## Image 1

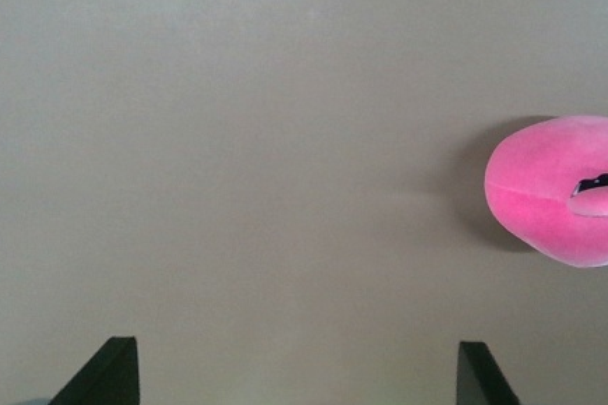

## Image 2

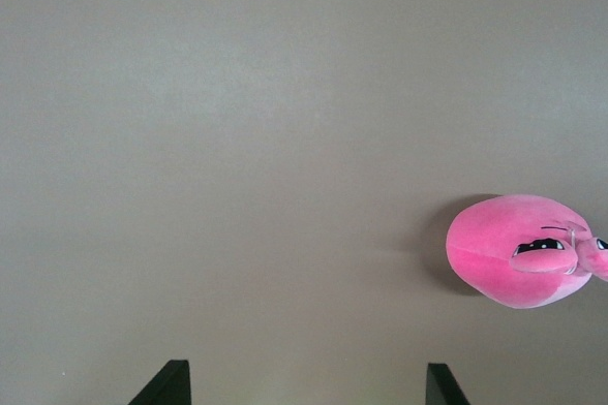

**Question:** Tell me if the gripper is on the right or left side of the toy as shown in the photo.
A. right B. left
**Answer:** B.

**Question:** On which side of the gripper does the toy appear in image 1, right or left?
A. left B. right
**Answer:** B.

